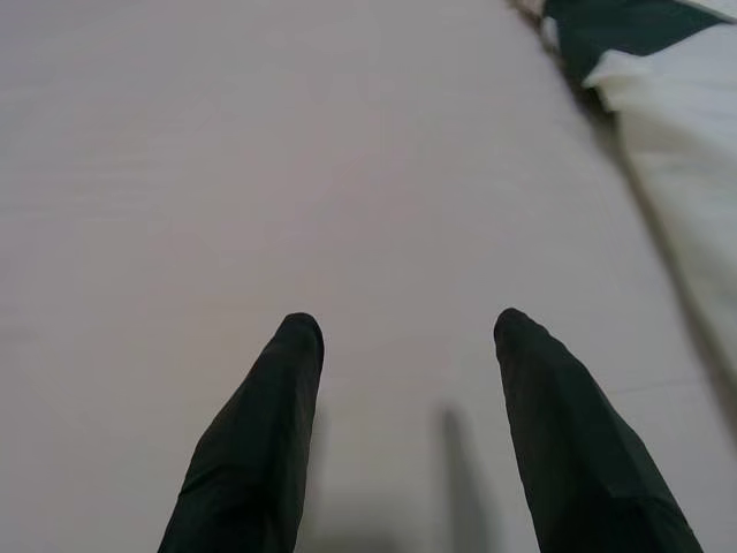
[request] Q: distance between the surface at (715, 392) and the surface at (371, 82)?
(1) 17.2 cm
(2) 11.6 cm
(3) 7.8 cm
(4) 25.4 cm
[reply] 4
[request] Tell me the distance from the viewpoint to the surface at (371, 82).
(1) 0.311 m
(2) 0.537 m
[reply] 1
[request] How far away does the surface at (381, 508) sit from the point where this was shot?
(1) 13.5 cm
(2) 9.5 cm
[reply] 1
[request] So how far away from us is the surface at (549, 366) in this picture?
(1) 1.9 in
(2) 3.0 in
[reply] 2
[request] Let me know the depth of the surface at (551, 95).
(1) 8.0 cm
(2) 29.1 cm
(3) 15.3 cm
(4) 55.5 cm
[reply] 2
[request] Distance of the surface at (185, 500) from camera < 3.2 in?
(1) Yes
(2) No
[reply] 1
